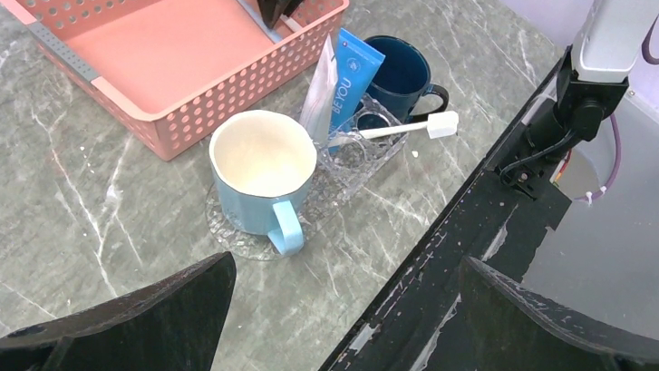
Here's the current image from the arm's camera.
gripper-closest of the light-blue mug at pixel (x=262, y=151) and the dark blue mug at pixel (x=401, y=83): the light-blue mug
closer to fingertips, the blue toothpaste at pixel (x=358, y=58) vs the pink basket at pixel (x=174, y=60): the blue toothpaste
